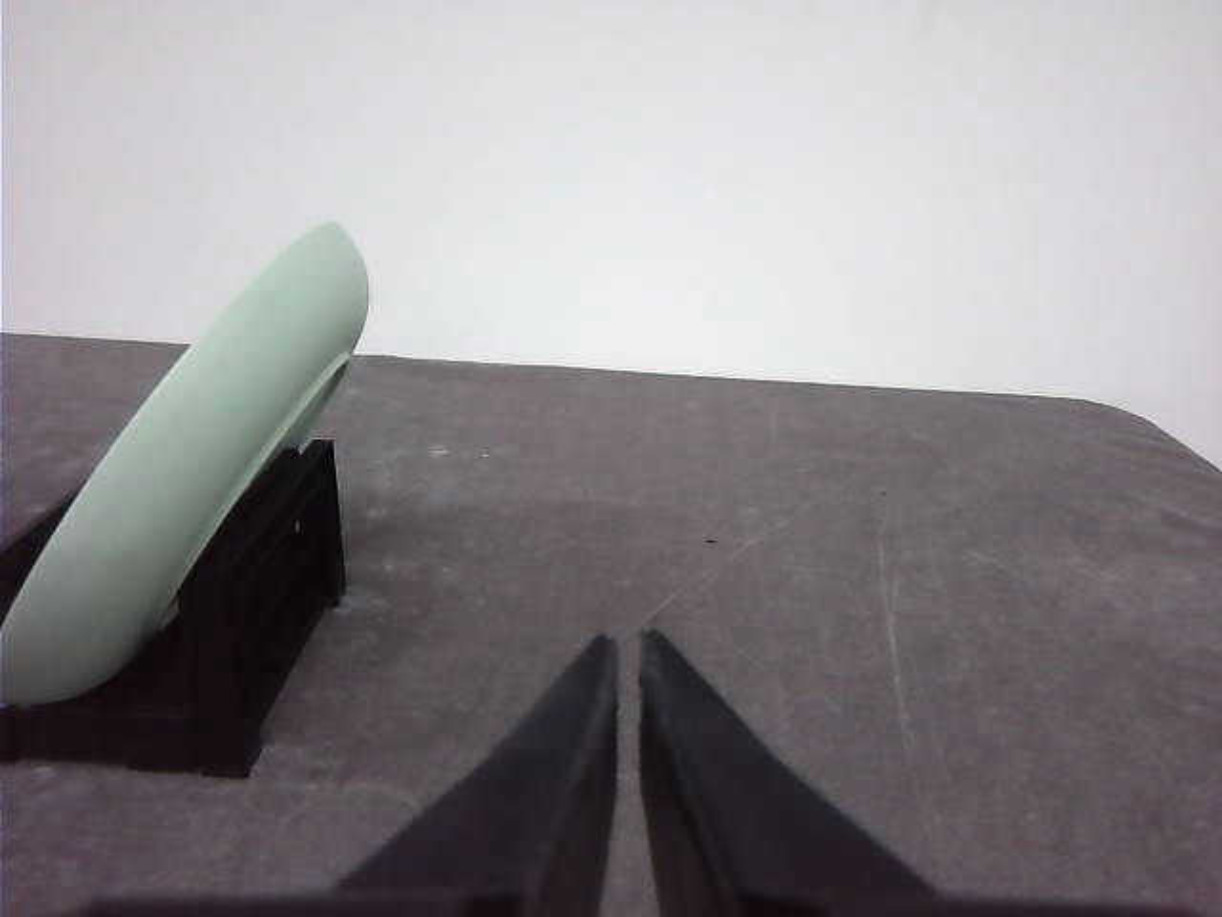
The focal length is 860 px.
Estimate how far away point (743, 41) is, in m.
0.638
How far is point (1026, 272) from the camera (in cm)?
70.6
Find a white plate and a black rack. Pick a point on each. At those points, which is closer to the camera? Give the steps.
White plate: pixel (239, 400), depth ≈ 24.4 cm
Black rack: pixel (184, 707), depth ≈ 29.6 cm
Depths: 24.4 < 29.6
Closer to the camera: white plate
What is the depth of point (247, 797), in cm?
29.4
